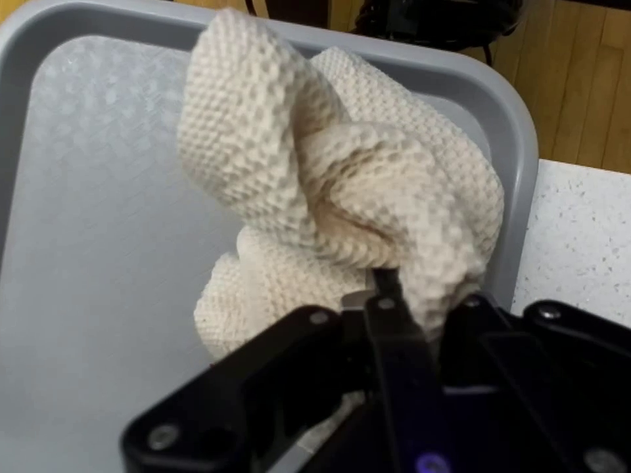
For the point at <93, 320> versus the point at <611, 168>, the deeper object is the point at <611, 168>.
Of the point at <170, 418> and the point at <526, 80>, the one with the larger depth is the point at <526, 80>.
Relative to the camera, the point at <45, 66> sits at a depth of 0.272 meters.
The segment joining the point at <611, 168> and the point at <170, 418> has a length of 1.297 meters.
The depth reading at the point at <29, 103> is 0.272 meters.
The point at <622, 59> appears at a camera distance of 1.127 meters.
